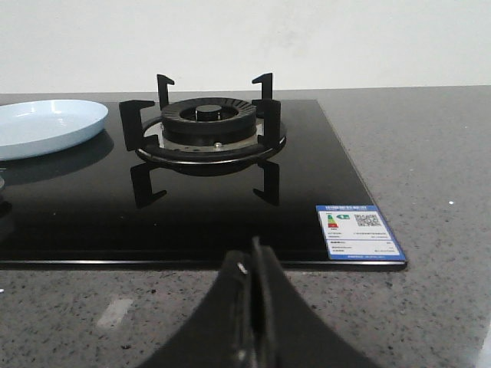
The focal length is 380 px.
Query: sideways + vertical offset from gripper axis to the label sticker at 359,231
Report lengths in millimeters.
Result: 77 millimeters to the right, 59 millimeters down
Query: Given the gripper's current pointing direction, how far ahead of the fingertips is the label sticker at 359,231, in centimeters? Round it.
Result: about 14 centimeters
